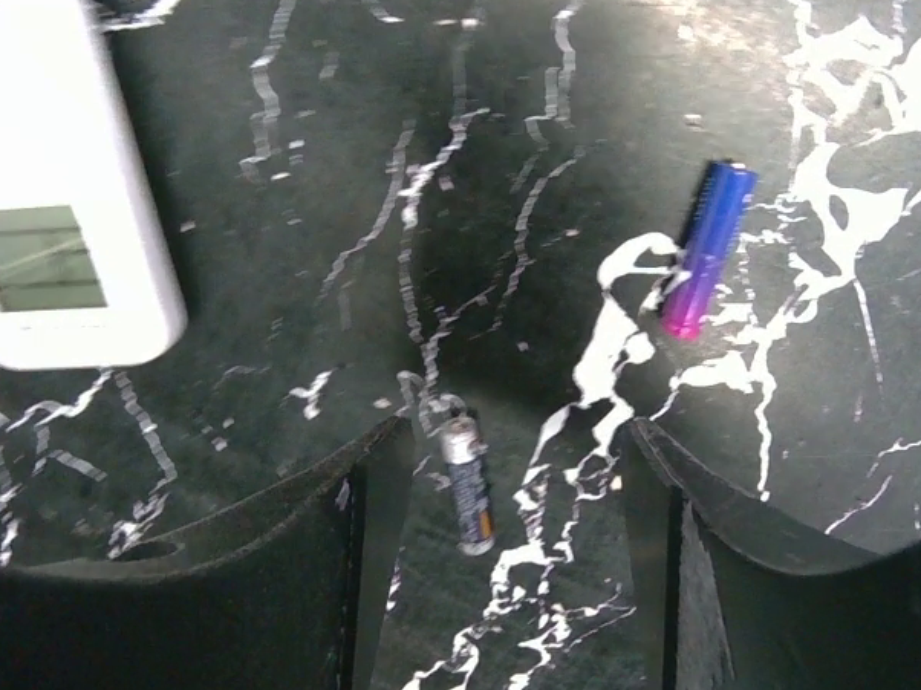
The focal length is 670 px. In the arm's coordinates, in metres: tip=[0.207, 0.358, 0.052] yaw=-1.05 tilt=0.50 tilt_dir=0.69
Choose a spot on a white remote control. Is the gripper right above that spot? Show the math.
White remote control: at (20, 175)
Where the gripper would land: (528, 370)
Error right in the picture ≈ -0.109 m
Error up in the picture ≈ 0.055 m
Picture right, in the arm's axes = (cos(yaw), sin(yaw)) = (cos(-1.05), sin(-1.05)) = (0.498, -0.867)
Picture up, in the arm's axes = (-sin(yaw), cos(yaw)) = (0.867, 0.498)
Move = error right × picture right + error up × picture up = -0.109 × (0.498, -0.867) + 0.055 × (0.867, 0.498) = (-0.007, 0.122) m
Goal = tip + move = (0.207, 0.358) + (-0.007, 0.122) = (0.200, 0.480) m
Length of the move = √((-0.007)² + 0.122²) = 0.122 m
Lined up (within 0.02 m)? 0.122 ≥ 0.02, so no
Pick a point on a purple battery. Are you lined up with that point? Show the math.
Purple battery: at (728, 182)
Where the gripper would land: (528, 370)
Error right in the picture ≈ 0.048 m
Error up in the picture ≈ 0.052 m
Picture right, in the arm's axes = (cos(yaw), sin(yaw)) = (cos(-1.05), sin(-1.05)) = (0.498, -0.867)
Picture up, in the arm's axes = (-sin(yaw), cos(yaw)) = (0.867, 0.498)
Move = error right × picture right + error up × picture up = 0.048 × (0.498, -0.867) + 0.052 × (0.867, 0.498) = (0.069, -0.016) m
Goal = tip + move = (0.207, 0.358) + (0.069, -0.016) = (0.276, 0.342) m
Length of the move = √(0.069² + (-0.016)²) = 0.071 m
Lined up (within 0.02 m)? 0.071 ≥ 0.02, so no
